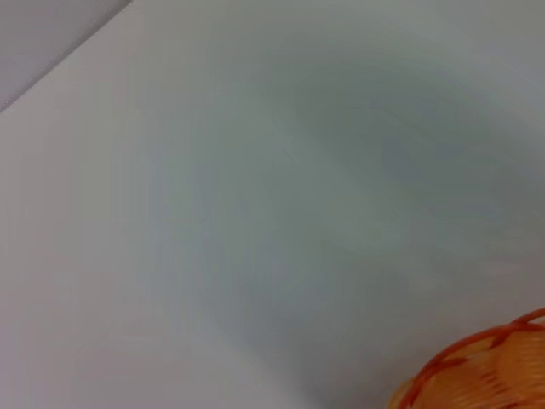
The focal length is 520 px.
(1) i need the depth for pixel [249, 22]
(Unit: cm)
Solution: Roughly 30.4 cm
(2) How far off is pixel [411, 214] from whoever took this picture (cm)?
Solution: Roughly 24.9 cm
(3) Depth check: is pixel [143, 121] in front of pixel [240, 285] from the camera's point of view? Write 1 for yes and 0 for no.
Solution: 0
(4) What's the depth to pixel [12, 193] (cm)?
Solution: Roughly 27.2 cm
